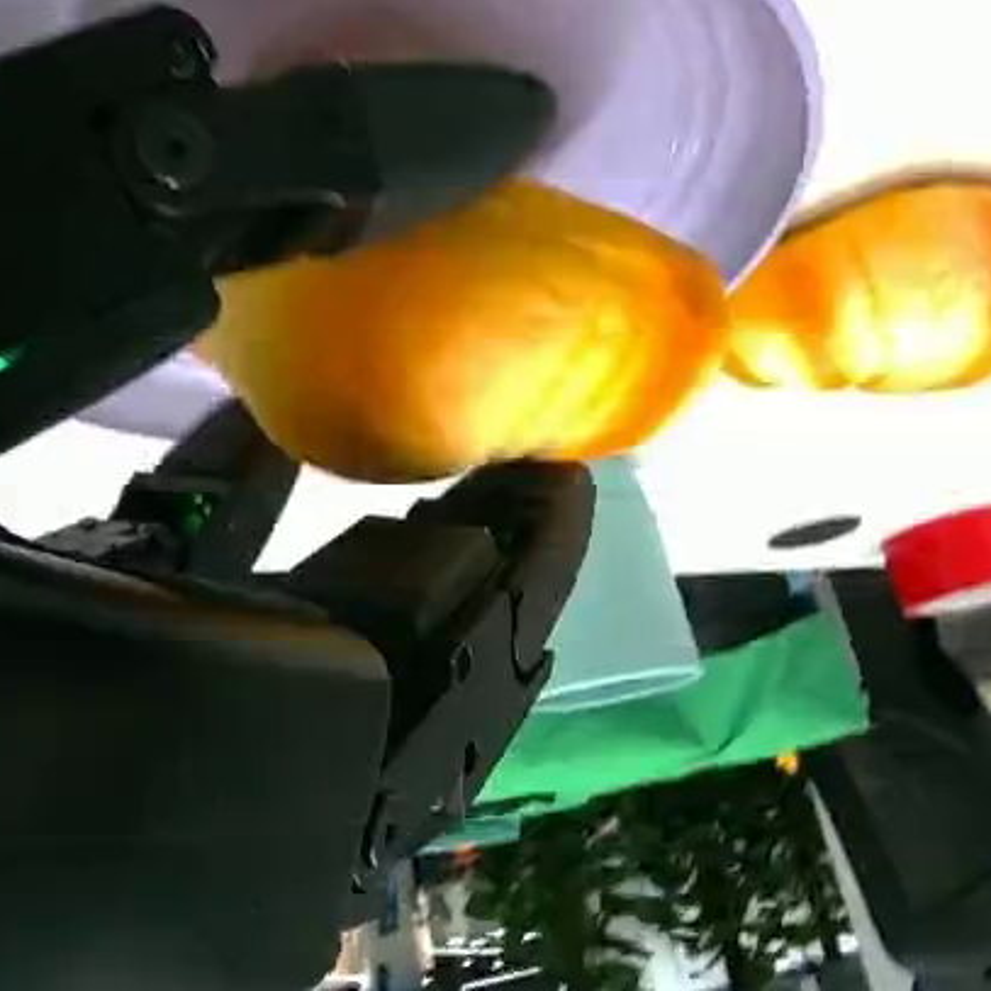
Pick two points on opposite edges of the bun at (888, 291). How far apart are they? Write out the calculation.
Actual size ≈ 6.1 cm
Edge pixels: (888, 181), (888, 393)
Size in pixels = 393 − 181 = 212 px
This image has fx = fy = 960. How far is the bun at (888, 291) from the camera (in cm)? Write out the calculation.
Distance = focal length × actual size / size in pixels = 960 × 6.1 / 212 = 27.6 cm
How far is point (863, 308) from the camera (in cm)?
26.0
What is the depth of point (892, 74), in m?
0.22
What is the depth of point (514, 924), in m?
3.92
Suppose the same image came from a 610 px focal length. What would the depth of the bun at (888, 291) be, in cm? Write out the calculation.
Distance = focal length × actual size / size in pixels = 610 × 6.1 / 212 = 17.6 cm
